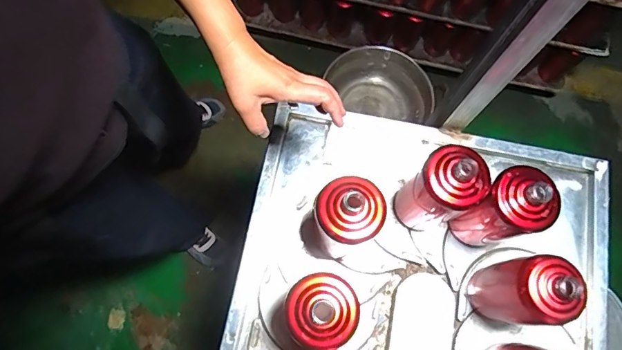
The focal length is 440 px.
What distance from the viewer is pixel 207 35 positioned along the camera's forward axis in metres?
0.46

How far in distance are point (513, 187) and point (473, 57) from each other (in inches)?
39.70

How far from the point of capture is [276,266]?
2.179 ft

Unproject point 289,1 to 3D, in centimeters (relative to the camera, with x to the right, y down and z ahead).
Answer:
(-7.4, -58.5, 149.4)

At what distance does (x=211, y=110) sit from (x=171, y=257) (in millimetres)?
491

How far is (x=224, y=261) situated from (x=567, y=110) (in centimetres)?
130.7

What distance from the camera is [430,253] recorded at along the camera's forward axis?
26.50 inches

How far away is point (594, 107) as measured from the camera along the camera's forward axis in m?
1.55

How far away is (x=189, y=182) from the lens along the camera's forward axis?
1.39 m

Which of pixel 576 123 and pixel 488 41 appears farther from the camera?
pixel 576 123

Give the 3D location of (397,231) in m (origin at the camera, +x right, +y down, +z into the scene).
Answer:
(0.137, 0.089, 0.702)

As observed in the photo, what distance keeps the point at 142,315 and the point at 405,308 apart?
0.92 m

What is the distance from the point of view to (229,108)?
151.7 cm

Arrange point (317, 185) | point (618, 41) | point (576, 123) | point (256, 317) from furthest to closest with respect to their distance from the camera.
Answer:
point (576, 123) > point (618, 41) > point (317, 185) > point (256, 317)

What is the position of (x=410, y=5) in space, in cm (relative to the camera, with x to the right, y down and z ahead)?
(29.6, -50.5, 132.1)

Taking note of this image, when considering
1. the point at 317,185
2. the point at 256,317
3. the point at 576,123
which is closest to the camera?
the point at 256,317

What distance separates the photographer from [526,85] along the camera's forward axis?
1.44 meters

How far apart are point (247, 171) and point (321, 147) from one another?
0.77 meters

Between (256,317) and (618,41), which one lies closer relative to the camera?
(256,317)

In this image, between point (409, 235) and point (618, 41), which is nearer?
point (409, 235)

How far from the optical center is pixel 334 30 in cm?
160.7

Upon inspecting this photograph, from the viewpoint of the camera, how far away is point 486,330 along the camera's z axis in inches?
25.76

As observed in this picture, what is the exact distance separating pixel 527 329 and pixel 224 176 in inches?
39.92
